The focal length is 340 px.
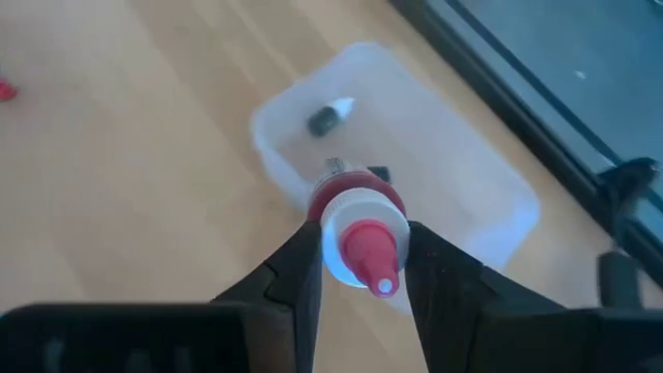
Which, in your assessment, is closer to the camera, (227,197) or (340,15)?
(227,197)

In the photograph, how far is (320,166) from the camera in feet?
0.943

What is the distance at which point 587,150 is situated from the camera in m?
0.341

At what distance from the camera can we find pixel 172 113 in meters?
0.278

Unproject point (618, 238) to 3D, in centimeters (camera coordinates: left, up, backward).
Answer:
(-26.2, -4.8, -29.8)

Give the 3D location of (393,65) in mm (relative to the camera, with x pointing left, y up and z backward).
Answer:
(-65, 123, -342)

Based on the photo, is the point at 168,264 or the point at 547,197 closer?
the point at 168,264

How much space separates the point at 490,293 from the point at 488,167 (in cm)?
29.1

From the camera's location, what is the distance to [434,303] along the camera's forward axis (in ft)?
0.248

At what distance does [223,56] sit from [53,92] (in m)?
0.138

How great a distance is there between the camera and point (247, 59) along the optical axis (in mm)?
311

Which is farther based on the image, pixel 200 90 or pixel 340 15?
pixel 340 15

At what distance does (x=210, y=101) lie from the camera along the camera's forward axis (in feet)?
0.948

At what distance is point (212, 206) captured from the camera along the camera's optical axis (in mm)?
259

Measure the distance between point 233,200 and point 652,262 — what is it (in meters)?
0.386

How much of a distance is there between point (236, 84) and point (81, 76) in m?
0.126

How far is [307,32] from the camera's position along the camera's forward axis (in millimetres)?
335

